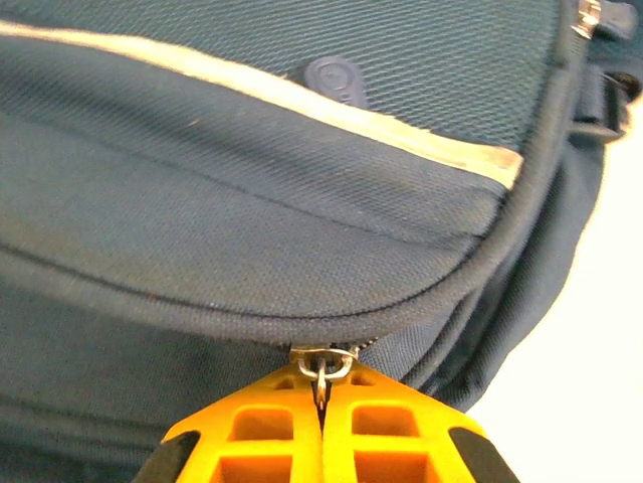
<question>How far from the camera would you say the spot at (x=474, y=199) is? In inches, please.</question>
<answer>I'd say 3.2in.</answer>
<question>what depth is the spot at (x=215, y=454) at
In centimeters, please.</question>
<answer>About 5.7cm from the camera.</answer>
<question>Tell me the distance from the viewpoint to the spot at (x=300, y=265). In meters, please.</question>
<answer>The depth is 0.075m.</answer>
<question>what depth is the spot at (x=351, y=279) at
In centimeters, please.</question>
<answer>Estimated at 7.4cm.</answer>
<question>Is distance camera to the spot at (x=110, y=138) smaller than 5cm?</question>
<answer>nope</answer>
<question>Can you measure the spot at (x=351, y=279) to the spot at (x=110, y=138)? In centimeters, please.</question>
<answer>Close to 5.5cm.</answer>
